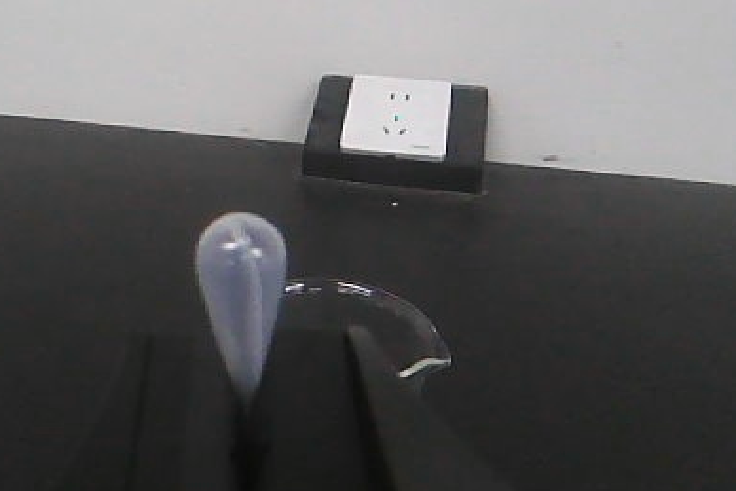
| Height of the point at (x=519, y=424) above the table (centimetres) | 0.0 |
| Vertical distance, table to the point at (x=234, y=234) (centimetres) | 22.1 |
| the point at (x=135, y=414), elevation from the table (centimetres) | 21.1 |
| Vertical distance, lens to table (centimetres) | 26.8 |
